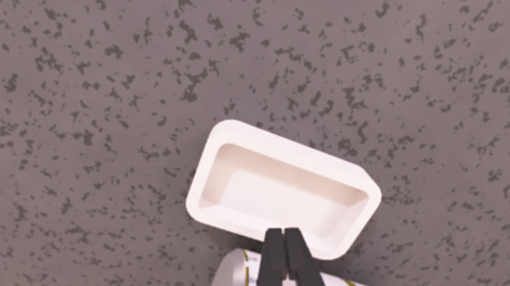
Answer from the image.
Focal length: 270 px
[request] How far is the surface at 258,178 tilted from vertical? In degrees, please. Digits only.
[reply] 90
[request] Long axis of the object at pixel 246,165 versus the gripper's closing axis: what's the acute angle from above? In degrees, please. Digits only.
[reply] 23
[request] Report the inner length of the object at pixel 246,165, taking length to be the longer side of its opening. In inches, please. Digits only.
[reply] 3.2
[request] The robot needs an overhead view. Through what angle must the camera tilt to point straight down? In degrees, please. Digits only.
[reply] 22
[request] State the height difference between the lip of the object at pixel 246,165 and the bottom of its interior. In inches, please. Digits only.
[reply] 0.4
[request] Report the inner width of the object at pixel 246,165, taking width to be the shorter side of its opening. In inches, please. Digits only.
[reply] 1.7
